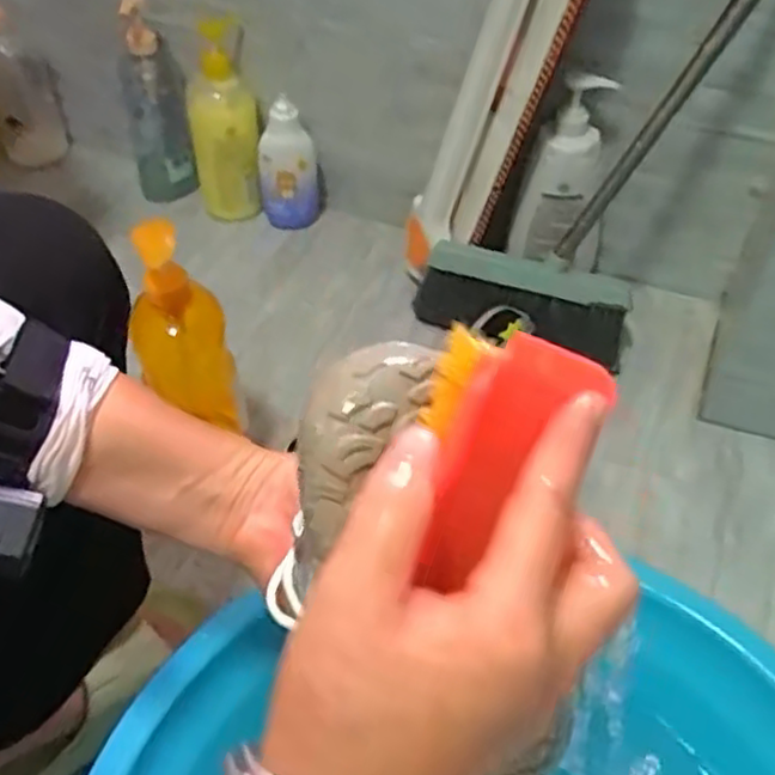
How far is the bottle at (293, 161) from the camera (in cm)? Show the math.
Endpoints: (280, 94), (295, 229)
Real span ≈ 17.9 cm
Span in the image = √((295 - 280)² + (229 - 94)²) = 136 px
Focal length ≈ 820 px
Depth = focal length × real span / span in the image = 820 × 17.9 / 136 = 107.9 cm
